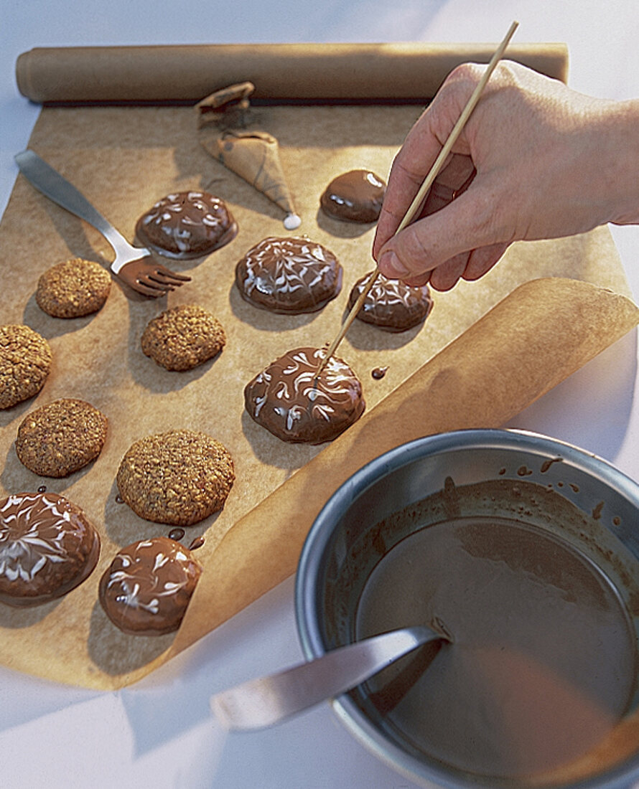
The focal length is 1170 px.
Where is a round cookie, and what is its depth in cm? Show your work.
Pixel: (304, 397)
Opposite edges: (244, 397), (362, 397)
Span in pixels = 362 - 244 = 118 px
Physical span ≈ 6.5 cm
Distance = focal length * physical span / span in pixels = 1170 * 6.5 / 118 = 64.4 cm
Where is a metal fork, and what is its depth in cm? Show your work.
Pixel: (80, 206)
Opposite edges: (18, 154), (173, 290)
Span in pixels = sqrt((173 - 18)^2 + (290 - 154)^2) = 206 px
Physical span ≈ 12.8 cm
Distance = focal length * physical span / span in pixels = 1170 * 12.8 / 206 = 72.7 cm
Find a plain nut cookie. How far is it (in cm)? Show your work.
Pixel: (175, 478)
Opposite edges: (118, 482), (234, 471)
Span in pixels = sqrt((234 - 118)^2 + (482 - 471)^2) = 117 px
Physical span ≈ 6.0 cm
Distance = focal length * physical span / span in pixels = 1170 * 6.0 / 117 = 60.0 cm
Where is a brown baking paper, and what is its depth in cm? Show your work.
Pixel: (260, 69)
Opposite edges: (16, 77), (565, 62)
Span in pixels = sqrt((565 - 16)^2 + (77 - 62)^2) = 549 px
Physical span ≈ 38.2 cm
Distance = focal length * physical span / span in pixels = 1170 * 38.2 / 549 = 81.4 cm
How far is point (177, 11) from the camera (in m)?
0.93
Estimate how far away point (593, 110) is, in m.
0.55
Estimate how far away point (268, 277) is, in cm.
69.7
